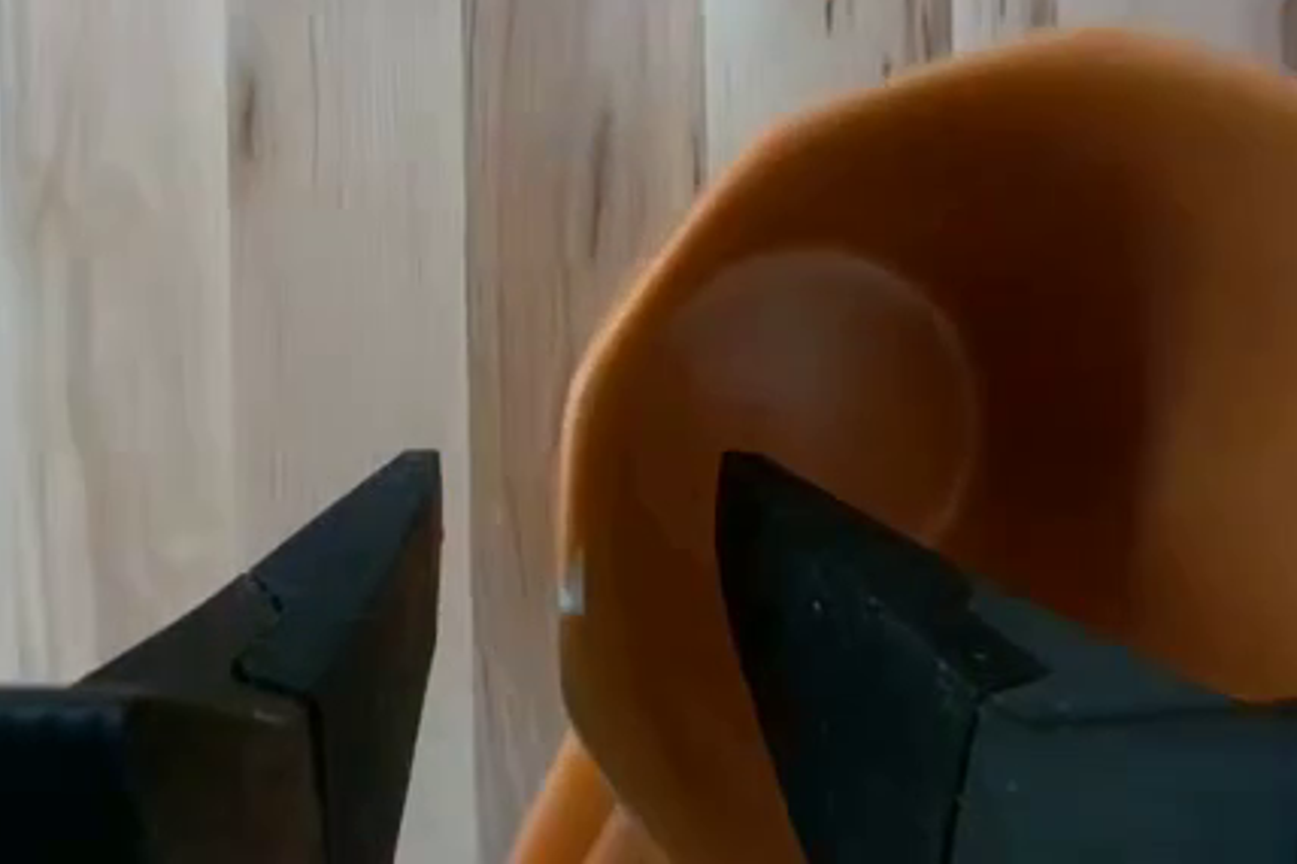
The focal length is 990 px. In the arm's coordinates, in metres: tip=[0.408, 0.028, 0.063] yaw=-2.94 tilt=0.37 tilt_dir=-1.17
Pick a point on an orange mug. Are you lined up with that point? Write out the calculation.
Orange mug: at (1059, 292)
Where the gripper would land: (594, 497)
Error right in the picture: about 0.063 m
Error up in the picture: about 0.023 m
Picture right, in the arm's axes = (cos(yaw), sin(yaw)) = (cos(-2.94), sin(-2.94)) = (-0.980, -0.200)
Picture up, in the arm's axes = (-sin(yaw), cos(yaw)) = (0.200, -0.980)
Move = error right * picture right + error up * picture up = 0.063 * (-0.980, -0.200) + 0.023 * (0.200, -0.980) = (-0.057, -0.035) m
Target = tip + move = (0.408, 0.028) + (-0.057, -0.035) = (0.351, -0.007) m
Length of the move = sqrt((-0.057)^2 + (-0.035)^2) = 0.067 m
Lined up (within 0.02 m)? 0.067 >= 0.02, so no
